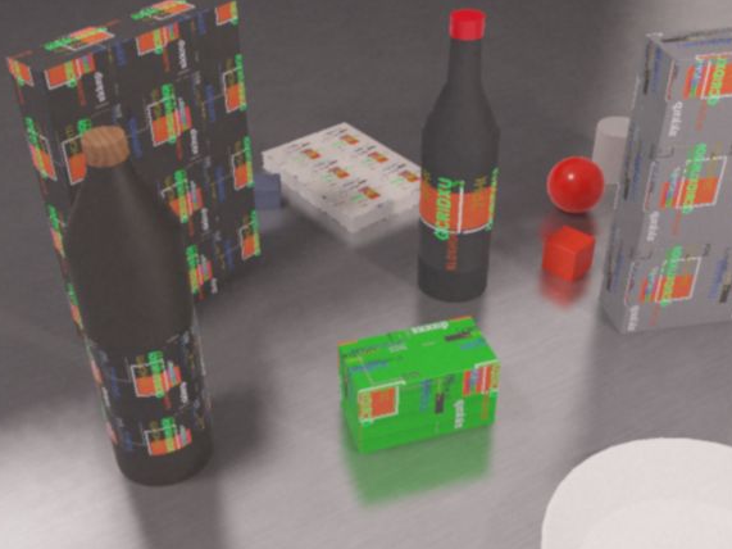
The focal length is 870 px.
nearer the camera? the box at (163, 118) or the ball at (576, 185) The box
Compared with pixel (5, 117), is the book at (348, 176) farther from the camera? Yes or no? No
Distance of pixel (50, 332) from the lens? 0.899 m
Pixel (573, 231) and pixel (181, 171): which of them is farther from the lens? Pixel (573, 231)
